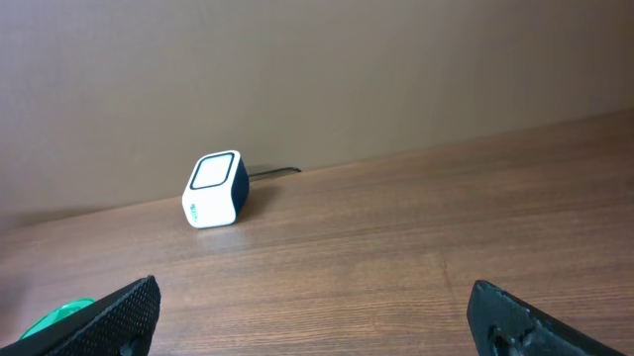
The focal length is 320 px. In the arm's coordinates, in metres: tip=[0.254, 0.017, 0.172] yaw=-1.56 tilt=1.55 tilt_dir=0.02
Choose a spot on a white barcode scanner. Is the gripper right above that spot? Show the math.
White barcode scanner: at (216, 191)
Going straight down, the gripper lands: below the image
Offset right in the image ≈ -0.195 m
Offset up in the image ≈ 0.378 m
Image right, in the arm's axes = (cos(yaw), sin(yaw)) = (cos(-1.56), sin(-1.56)) = (0.011, -1.000)
Image up, in the arm's axes = (-sin(yaw), cos(yaw)) = (1.000, 0.011)
Move = offset right × image right + offset up × image up = -0.195 × (0.011, -1.000) + 0.378 × (1.000, 0.011) = (0.376, 0.199) m
Goal = tip + move = (0.254, 0.017) + (0.376, 0.199) = (0.630, 0.216) m
Length of the move = √(0.376² + 0.199²) = 0.425 m
Lined up (within 0.02 m)? 0.425 ≥ 0.02, so no
